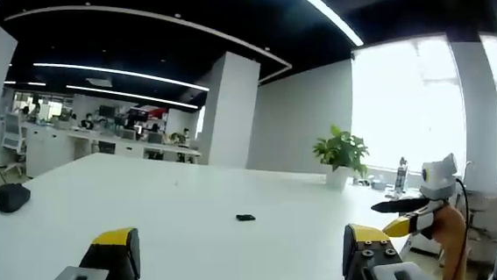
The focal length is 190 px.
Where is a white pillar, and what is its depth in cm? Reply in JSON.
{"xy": [234, 75], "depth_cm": 306.9}
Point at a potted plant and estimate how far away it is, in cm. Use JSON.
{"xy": [342, 151], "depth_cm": 95.5}
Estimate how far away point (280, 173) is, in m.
1.359
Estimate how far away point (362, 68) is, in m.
2.142
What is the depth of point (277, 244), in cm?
28.6
